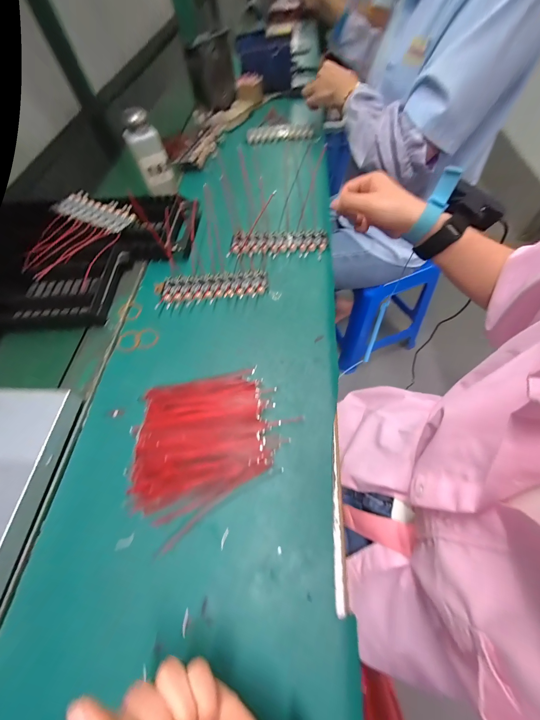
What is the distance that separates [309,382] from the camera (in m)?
0.321

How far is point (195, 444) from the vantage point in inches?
11.26

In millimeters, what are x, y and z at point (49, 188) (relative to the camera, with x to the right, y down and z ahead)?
(-601, -469, 721)

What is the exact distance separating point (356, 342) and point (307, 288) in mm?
671

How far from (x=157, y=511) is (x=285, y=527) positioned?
0.129 meters

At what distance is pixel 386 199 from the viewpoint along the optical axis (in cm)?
33.0

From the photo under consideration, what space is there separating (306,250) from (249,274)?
4.19 inches

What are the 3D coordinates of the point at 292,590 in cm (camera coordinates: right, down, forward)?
(2.0, 20.3, 23.3)

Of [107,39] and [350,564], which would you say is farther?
[107,39]

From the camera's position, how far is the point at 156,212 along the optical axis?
1.590ft

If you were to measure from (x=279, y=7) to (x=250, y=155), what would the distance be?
3.140 feet

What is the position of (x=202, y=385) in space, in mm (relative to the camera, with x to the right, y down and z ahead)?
(-83, 31, 327)

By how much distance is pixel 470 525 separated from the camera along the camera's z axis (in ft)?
0.644

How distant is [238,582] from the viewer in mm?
239

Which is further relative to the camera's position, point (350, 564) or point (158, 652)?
point (350, 564)

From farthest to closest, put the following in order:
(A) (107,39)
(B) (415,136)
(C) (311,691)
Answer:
(A) (107,39) → (B) (415,136) → (C) (311,691)

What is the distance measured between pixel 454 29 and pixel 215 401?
0.663 metres

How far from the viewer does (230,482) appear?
0.900ft

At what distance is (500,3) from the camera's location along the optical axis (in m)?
0.362

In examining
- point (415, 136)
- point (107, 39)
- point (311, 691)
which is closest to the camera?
point (311, 691)

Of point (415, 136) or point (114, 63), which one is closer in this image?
point (415, 136)

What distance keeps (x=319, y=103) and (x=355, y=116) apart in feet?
0.522

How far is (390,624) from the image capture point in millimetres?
310
